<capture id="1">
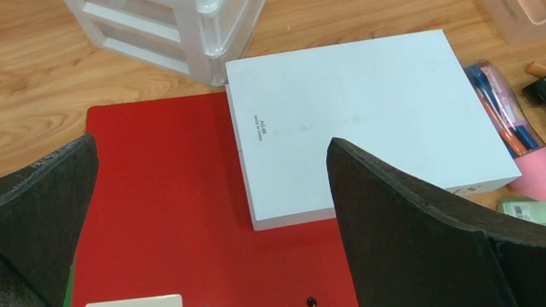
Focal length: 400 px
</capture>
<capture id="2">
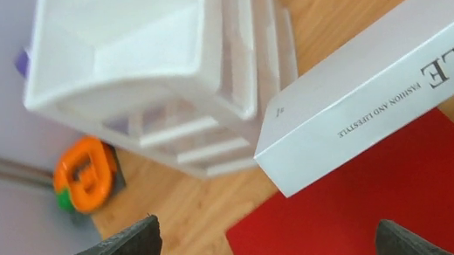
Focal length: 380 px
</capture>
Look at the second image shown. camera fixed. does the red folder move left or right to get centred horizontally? Left.
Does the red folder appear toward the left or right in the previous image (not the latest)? Left.
